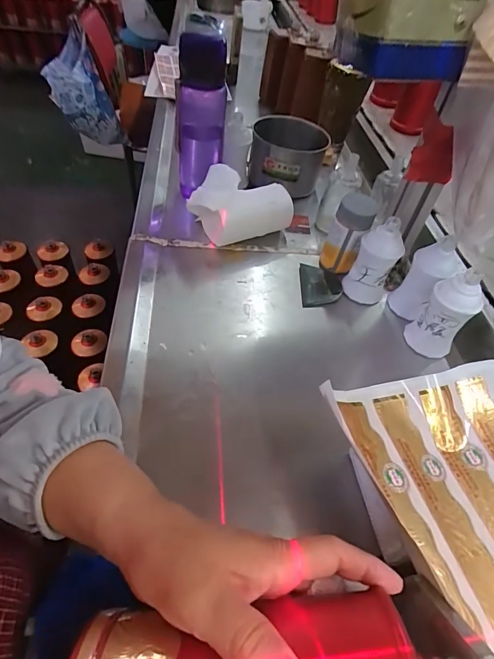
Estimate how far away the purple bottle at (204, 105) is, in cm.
59.4
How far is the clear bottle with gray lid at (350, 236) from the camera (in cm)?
54.1
